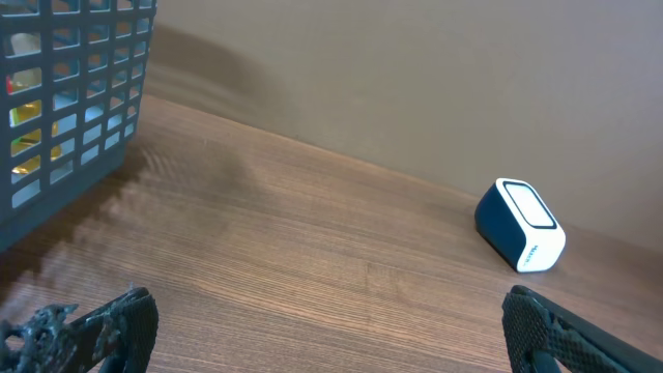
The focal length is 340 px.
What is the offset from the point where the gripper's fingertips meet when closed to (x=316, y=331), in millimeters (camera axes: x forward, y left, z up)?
(199, 13, -92)

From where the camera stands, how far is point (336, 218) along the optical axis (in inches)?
17.87

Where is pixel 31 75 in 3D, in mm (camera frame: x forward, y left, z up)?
(223, 201, 75)

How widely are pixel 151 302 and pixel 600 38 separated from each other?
68.7cm

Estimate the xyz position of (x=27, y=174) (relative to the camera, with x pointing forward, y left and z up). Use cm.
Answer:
(24.6, 22.5, 1.0)

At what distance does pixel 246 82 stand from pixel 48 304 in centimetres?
44.1

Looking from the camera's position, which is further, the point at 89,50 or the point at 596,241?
the point at 596,241

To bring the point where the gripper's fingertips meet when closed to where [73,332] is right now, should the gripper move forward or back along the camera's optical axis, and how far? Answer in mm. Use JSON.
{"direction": "back", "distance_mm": 27}

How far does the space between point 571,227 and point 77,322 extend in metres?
0.815

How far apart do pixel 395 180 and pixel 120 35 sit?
0.454m

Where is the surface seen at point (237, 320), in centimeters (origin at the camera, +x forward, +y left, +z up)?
(27.9, 7.8, -11.1)

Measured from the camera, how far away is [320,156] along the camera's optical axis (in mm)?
602

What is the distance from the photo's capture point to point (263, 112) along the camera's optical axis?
2.010 ft

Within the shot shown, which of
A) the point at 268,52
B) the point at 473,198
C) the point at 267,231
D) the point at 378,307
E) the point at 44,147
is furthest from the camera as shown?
the point at 473,198

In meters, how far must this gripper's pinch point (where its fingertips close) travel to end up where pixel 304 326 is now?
0.218

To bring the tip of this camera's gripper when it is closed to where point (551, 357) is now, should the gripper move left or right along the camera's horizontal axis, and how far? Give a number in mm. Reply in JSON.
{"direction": "right", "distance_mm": 49}

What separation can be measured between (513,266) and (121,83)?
1.739 ft

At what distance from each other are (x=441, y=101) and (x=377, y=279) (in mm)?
356

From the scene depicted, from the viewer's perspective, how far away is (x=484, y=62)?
1.798 feet

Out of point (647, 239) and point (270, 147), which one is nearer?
point (270, 147)

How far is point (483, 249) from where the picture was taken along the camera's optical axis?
50.1cm

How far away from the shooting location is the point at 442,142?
62.1 cm

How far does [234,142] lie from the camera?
55.0 centimetres

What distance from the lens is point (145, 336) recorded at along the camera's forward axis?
0.088 meters

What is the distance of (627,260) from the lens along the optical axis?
62.3 centimetres

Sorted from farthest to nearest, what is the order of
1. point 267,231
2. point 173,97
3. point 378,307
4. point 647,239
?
point 647,239
point 173,97
point 267,231
point 378,307

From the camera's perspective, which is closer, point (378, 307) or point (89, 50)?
point (89, 50)
